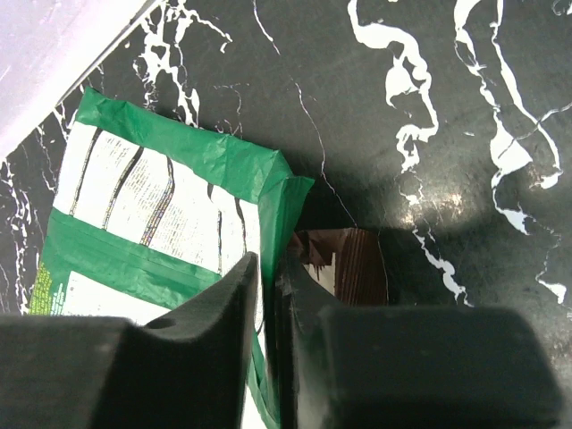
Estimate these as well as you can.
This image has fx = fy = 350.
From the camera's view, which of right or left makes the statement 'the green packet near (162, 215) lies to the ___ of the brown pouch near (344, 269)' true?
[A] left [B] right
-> [A] left
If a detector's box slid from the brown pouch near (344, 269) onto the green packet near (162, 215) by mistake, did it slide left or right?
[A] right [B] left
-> [B] left
